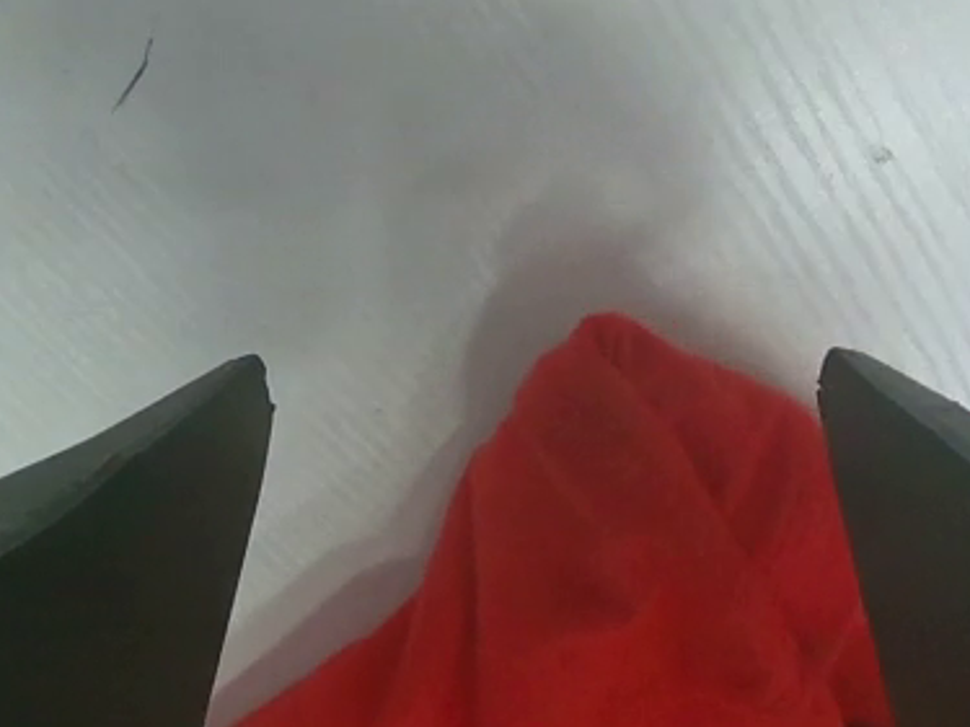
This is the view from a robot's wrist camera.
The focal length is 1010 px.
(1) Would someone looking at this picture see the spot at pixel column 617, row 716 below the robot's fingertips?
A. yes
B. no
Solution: A. yes
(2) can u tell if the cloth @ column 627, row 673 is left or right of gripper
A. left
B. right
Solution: B. right
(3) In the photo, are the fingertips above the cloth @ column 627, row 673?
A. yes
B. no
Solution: A. yes
